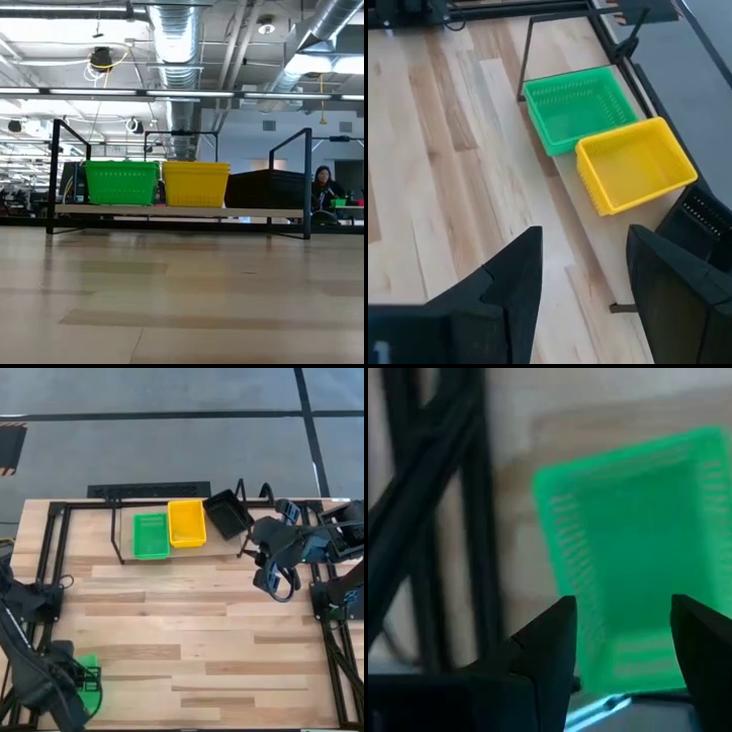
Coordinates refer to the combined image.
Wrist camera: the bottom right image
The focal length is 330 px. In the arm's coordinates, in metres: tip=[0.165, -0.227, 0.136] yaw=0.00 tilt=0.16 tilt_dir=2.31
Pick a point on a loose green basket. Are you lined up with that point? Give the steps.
Loose green basket: pixel (646, 550)
Spot straight below the gripper: (628, 535)
Error right in the image ≈ 0.014 m
Error up in the image ≈ -0.011 m
Image right, in the arm's axes = (cos(yaw), sin(yaw)) = (cos(0.00), sin(0.00)) = (1.000, 0.000)
Image up, in the arm's axes = (-sin(yaw), cos(yaw)) = (0.000, 1.000)
Move = error right * image right + error up * image up = 0.014 * (1.000, 0.000) + (-0.011) * (0.000, 1.000) = (0.014, -0.011) m
New position = tip + move = (0.165, -0.227) + (0.014, -0.011) = (0.179, -0.238) m
Distance to move = sqrt(0.014^2 + (-0.011)^2) = 0.018 m
Lined up (within 0.02 m)? 0.018 < 0.02, so yes
